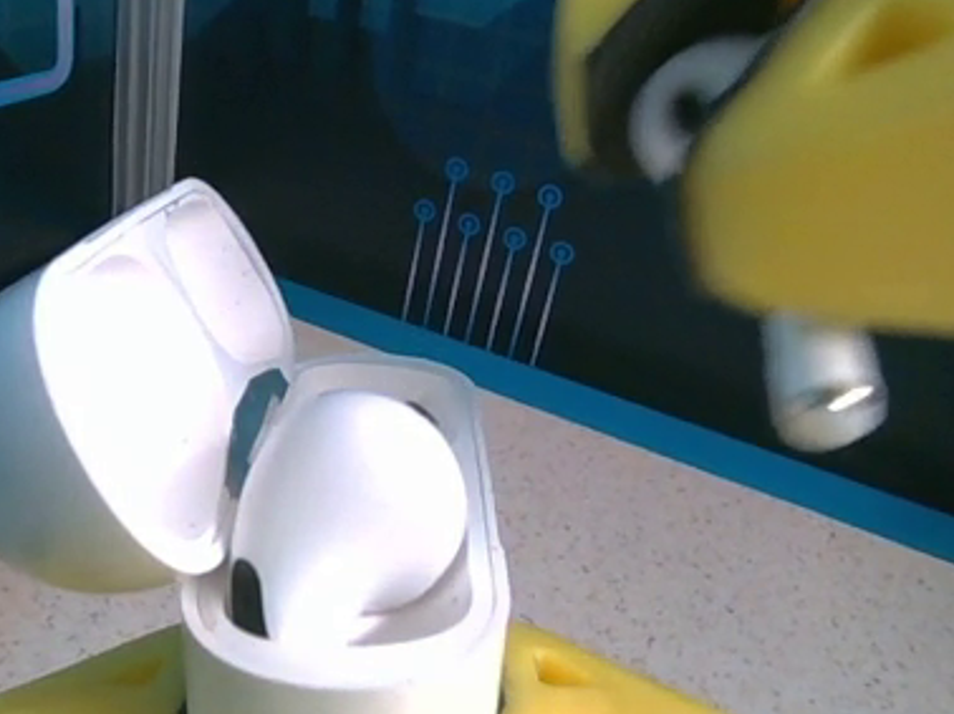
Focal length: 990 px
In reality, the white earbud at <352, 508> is 1.6 centimetres wide.
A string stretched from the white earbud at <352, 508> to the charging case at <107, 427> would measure 1.7 centimetres.
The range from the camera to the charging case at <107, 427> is 6.5 centimetres.
